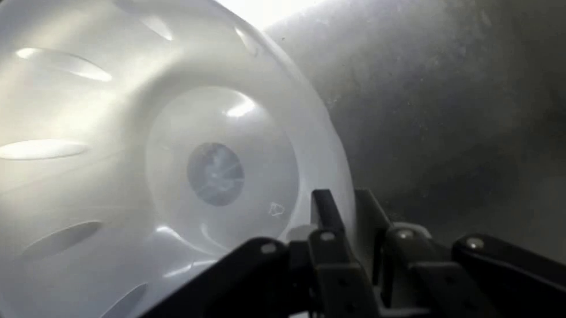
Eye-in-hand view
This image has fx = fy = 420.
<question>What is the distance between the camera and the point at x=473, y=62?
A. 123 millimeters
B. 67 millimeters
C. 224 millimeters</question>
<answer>C.</answer>
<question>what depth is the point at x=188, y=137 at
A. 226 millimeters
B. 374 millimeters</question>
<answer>A.</answer>
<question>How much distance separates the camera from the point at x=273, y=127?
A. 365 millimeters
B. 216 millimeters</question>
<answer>B.</answer>
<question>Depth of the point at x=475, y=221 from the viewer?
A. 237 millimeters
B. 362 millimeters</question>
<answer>A.</answer>
